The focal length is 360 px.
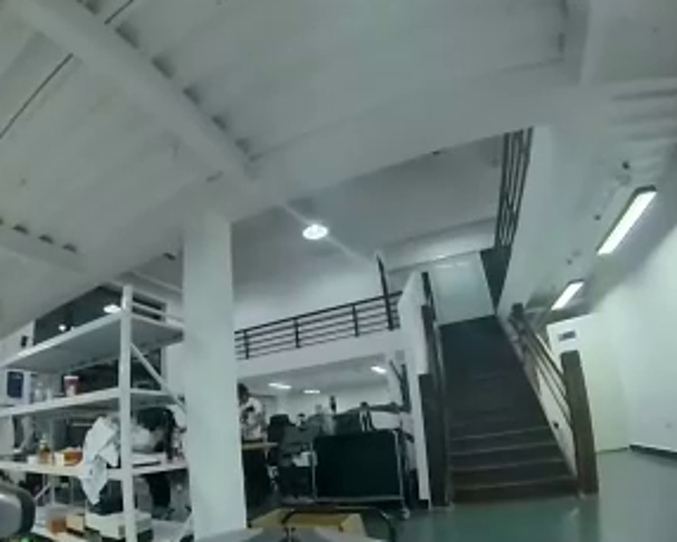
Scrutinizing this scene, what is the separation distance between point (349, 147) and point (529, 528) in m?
2.78

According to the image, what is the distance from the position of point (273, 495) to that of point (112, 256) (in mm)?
3400

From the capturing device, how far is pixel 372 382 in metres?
8.25

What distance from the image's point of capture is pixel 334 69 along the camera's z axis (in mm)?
1845

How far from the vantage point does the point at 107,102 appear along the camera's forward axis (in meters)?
1.70

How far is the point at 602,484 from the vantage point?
2.65 meters

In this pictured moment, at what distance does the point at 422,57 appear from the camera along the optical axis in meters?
1.83

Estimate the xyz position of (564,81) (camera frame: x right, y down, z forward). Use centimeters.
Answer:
(124.7, -108.9, 183.4)

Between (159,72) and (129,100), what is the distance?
268mm

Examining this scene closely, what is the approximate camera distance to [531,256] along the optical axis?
156.60 inches

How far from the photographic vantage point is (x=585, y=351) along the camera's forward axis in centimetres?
468.9

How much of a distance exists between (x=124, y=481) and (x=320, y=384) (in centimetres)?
737.6

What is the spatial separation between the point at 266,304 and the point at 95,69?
7.91 meters

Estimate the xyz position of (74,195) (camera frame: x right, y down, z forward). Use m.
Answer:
(-1.865, -0.636, 2.234)

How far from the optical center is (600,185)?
115.10 inches

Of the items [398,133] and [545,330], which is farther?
[545,330]

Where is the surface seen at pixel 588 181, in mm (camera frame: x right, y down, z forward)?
(2116, -839, 2857)

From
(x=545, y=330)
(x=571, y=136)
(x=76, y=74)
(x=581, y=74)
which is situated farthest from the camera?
(x=545, y=330)

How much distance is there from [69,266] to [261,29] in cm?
257.5

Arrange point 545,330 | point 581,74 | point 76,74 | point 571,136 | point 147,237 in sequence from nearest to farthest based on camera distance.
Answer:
1. point 76,74
2. point 581,74
3. point 571,136
4. point 147,237
5. point 545,330

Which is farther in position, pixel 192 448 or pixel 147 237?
pixel 147 237

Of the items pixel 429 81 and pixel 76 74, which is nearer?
pixel 76 74

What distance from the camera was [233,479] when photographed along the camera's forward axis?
1781 millimetres
